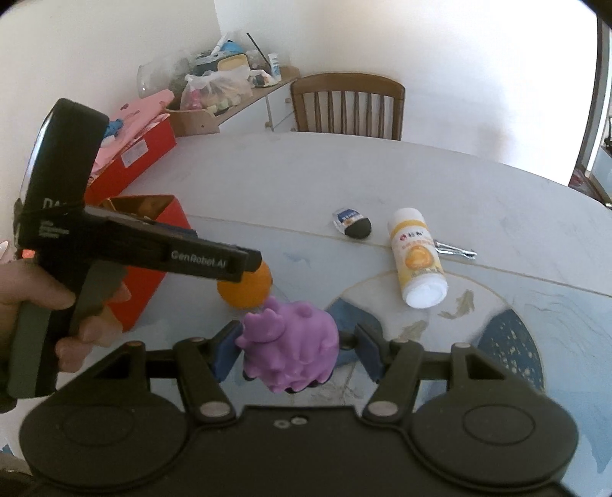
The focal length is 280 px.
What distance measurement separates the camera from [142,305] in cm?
30.0

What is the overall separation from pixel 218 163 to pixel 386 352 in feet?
1.74

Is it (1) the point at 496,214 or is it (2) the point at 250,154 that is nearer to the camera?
(1) the point at 496,214

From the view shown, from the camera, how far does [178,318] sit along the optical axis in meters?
0.29

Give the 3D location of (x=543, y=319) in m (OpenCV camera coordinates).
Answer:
(0.263, 0.064, 0.221)

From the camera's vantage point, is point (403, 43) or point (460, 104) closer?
point (403, 43)

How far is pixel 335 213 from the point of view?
1.157ft

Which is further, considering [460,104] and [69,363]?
[460,104]

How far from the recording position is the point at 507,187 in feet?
1.24

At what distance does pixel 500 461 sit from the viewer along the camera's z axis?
0.108 feet

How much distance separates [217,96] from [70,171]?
2.442 feet

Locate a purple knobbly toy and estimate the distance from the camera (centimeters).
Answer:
[290,350], 11.1 centimeters

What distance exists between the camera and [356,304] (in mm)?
277

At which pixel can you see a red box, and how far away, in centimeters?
[130,160], 53.3 centimeters

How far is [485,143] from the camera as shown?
3.049ft

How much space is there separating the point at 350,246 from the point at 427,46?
971 millimetres

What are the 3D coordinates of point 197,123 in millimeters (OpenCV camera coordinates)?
(-277, -369, 659)

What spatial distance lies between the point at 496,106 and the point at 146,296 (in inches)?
49.31

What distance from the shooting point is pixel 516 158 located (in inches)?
35.44
